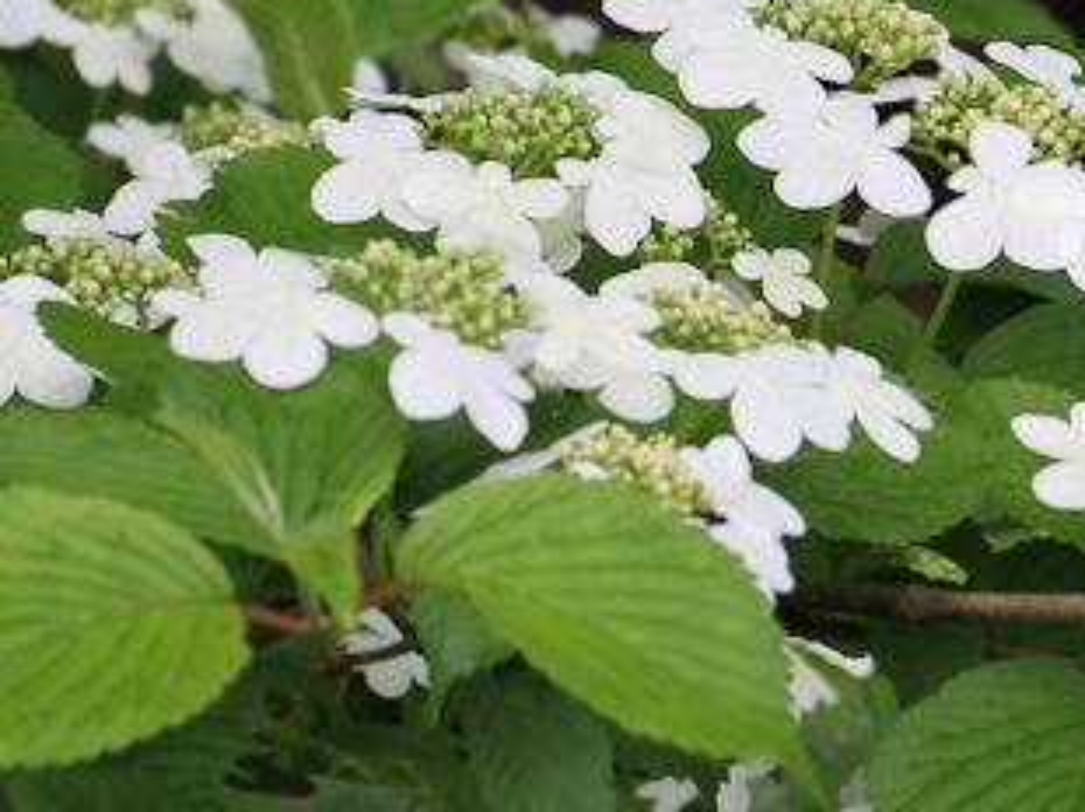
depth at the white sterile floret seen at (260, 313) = 22.5 in
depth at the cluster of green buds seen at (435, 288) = 23.0 in
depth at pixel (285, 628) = 22.2 in
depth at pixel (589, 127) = 25.5 in
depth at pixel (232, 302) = 22.7 in
